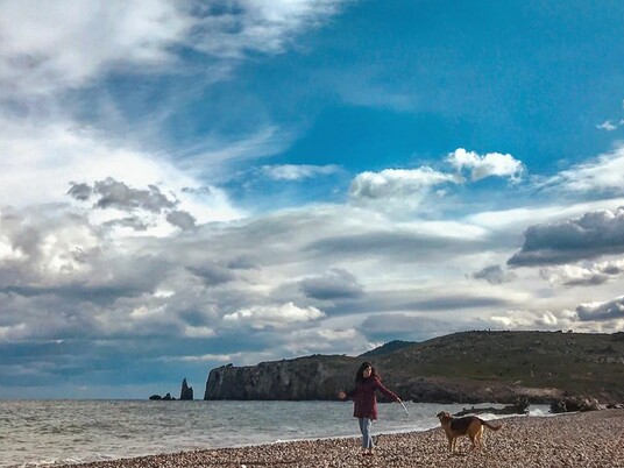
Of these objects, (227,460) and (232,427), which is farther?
(232,427)

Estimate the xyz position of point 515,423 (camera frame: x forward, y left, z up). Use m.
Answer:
(51.17, -14.24, -13.28)

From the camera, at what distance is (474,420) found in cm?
2537

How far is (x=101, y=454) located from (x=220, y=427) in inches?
1004

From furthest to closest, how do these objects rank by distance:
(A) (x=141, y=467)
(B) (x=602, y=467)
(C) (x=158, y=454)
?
(C) (x=158, y=454)
(A) (x=141, y=467)
(B) (x=602, y=467)

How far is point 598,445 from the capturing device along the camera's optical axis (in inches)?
1089

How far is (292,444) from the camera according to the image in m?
35.2

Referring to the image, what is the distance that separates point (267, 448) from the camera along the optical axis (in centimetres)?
3227

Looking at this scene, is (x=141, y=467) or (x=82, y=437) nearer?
(x=141, y=467)

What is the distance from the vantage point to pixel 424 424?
61.5 m

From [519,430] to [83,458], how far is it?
75.3ft

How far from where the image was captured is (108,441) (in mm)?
45382

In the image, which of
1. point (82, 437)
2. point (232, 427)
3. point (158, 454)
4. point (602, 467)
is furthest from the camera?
point (232, 427)

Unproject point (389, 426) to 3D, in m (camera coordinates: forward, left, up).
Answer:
(58.10, -6.16, -15.35)

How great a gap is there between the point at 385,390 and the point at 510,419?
4246 centimetres

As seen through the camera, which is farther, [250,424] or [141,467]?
[250,424]

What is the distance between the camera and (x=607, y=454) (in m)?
23.9

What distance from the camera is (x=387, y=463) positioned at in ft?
72.2

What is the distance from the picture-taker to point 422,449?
27191 millimetres

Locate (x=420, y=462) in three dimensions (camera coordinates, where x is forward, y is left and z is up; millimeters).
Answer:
(22144, -3302, -6947)

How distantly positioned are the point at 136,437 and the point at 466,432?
30.6m

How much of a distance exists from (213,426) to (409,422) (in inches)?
696

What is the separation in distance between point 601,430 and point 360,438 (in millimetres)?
13382
